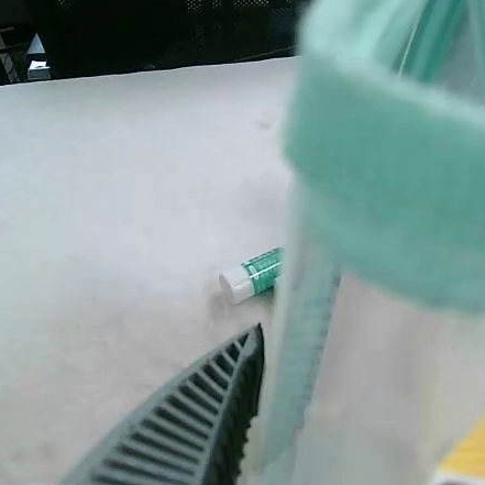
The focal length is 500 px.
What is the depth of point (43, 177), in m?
0.35
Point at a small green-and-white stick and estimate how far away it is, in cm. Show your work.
Position in the image: (251, 276)
Edge pixels: (223, 290), (279, 266)
Size in the image = √((279 − 223)² + (290 − 266)²) = 61 px
Physical size ≈ 3.5 cm
Distance = focal length × physical size ÷ size in the image = 500 × 3.5 ÷ 61 = 28.7 cm
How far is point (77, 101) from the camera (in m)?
0.41
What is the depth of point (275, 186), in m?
0.36
